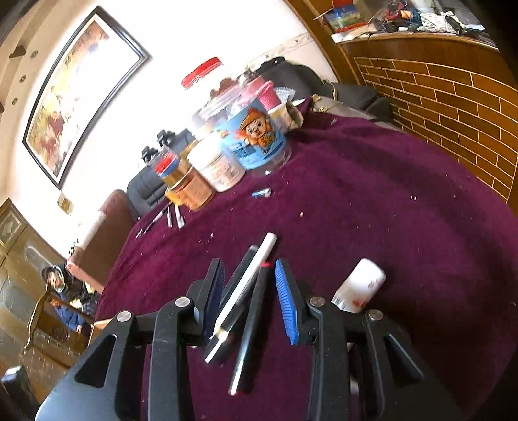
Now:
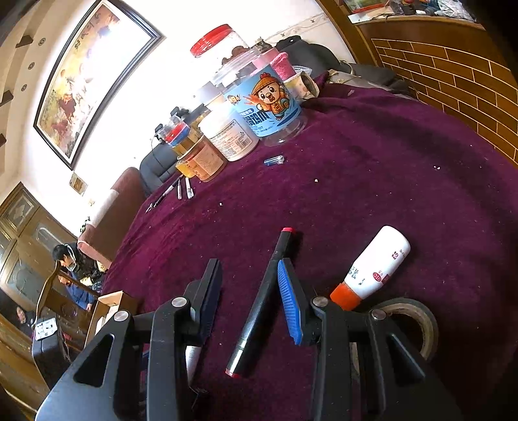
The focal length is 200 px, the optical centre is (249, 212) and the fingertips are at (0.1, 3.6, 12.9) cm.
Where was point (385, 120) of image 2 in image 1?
[366, 152]
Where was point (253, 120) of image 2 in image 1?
[241, 154]
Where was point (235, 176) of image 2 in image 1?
[225, 208]
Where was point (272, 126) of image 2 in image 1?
[259, 159]
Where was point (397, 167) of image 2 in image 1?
[377, 199]
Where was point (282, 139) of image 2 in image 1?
[268, 170]
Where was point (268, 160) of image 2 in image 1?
[255, 193]
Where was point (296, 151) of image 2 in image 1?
[282, 183]
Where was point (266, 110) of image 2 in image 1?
[254, 144]
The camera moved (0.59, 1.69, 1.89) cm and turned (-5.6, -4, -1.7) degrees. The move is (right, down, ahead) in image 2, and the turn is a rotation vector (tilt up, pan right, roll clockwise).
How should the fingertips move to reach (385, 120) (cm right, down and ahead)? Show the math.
Match in image 1: (366, 152)
Lens distortion: too large to triangulate
Estimated depth ≈ 17.4 cm
Right of the camera ≈ 15.9 cm
Down from the camera ≈ -10.7 cm
Offset = (right, down, depth) - fingertips = (15.9, -10.7, 17.4) - (0.1, 3.6, 12.9) = (15.8, -14.3, 4.5) cm
Between the fingers? no
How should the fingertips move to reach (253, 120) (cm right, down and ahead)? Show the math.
Match in image 1: (241, 154)
Lens distortion: too large to triangulate
Estimated depth ≈ 30.3 cm
Right of the camera ≈ 0.8 cm
Down from the camera ≈ -15.1 cm
Offset = (right, down, depth) - fingertips = (0.8, -15.1, 30.3) - (0.1, 3.6, 12.9) = (0.7, -18.7, 17.4) cm
Between the fingers? no
